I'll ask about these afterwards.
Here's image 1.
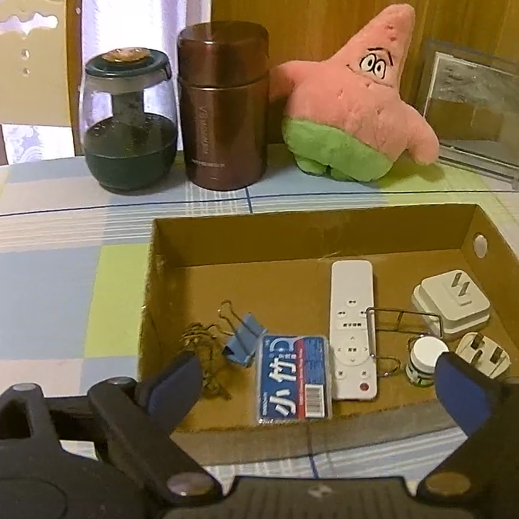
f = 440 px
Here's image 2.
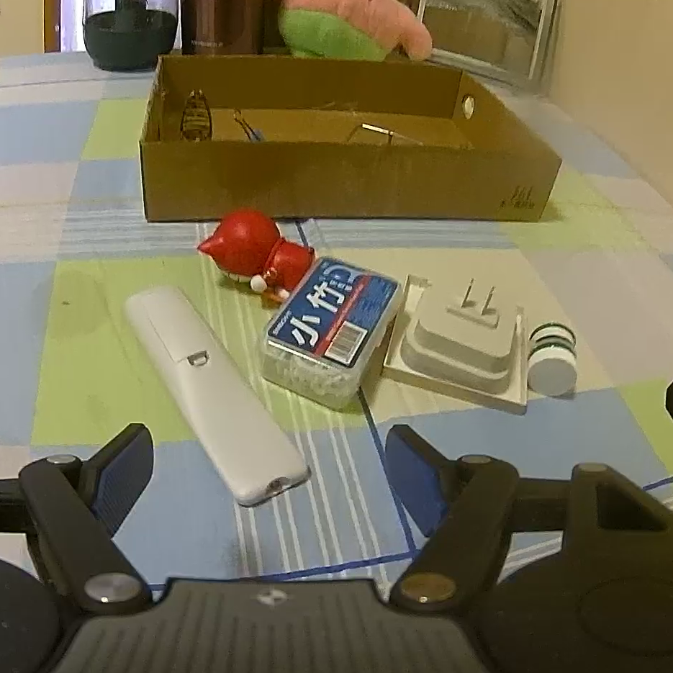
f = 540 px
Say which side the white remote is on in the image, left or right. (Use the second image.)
Left.
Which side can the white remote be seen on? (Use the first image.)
Right.
